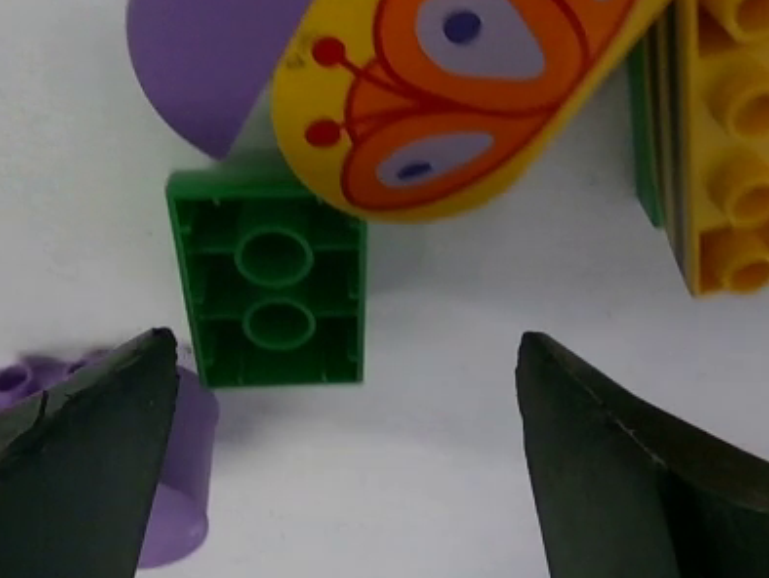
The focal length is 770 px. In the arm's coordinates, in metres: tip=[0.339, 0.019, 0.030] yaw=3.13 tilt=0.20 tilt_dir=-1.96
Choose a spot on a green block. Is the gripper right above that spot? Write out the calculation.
Green block: pixel (270, 260)
Going straight down, the gripper lands at: (343, 346)
Gap right in the picture ≈ -0.011 m
Gap up in the picture ≈ 0.024 m
Picture right, in the arm's axes = (cos(yaw), sin(yaw)) = (cos(3.13), sin(3.13)) = (-1.000, 0.012)
Picture up, in the arm's axes = (-sin(yaw), cos(yaw)) = (-0.012, -1.000)
Move = gap right * picture right + gap up * picture up = -0.011 * (-1.000, 0.012) + 0.024 * (-0.012, -1.000) = (0.011, -0.024) m
New position = tip + move = (0.339, 0.019) + (0.011, -0.024) = (0.350, -0.005) m
Distance to move = sqrt(0.011^2 + (-0.024)^2) = 0.026 m
Lined up (within 0.02 m)? 0.026 >= 0.02, so no
